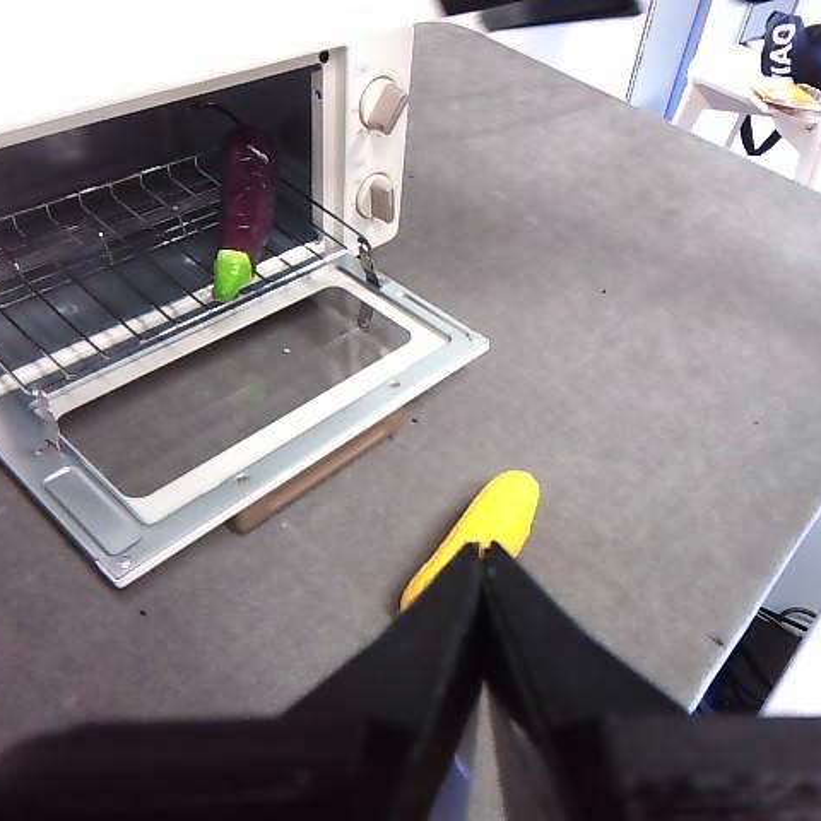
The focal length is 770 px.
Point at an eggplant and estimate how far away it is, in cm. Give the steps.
Pixel: (243, 202)
Edge pixels: (220, 212), (273, 217)
Span in pixels = √((273 - 220)² + (217 - 212)²) = 53 px
Physical span ≈ 3.6 cm
Distance from the camera = focal length × physical span / span in pixels = 770 × 3.6 / 53 = 52.3 cm
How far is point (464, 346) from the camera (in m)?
0.549
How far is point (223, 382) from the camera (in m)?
0.558
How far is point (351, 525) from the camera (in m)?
0.487
